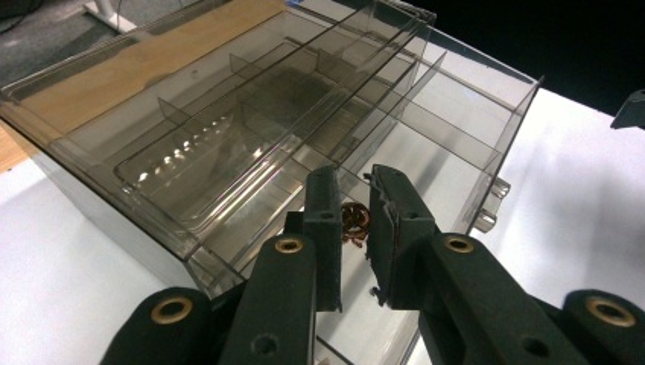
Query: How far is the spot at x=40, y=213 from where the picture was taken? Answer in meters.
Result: 0.225 meters.
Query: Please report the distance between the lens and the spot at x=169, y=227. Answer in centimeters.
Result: 11.6 centimeters.
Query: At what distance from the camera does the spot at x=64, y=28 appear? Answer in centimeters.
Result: 147.4 centimeters.
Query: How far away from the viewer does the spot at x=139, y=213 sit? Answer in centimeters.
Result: 11.8 centimeters.
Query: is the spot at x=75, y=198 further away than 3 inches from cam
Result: Yes.
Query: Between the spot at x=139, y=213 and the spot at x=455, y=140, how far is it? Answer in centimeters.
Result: 16.9 centimeters.
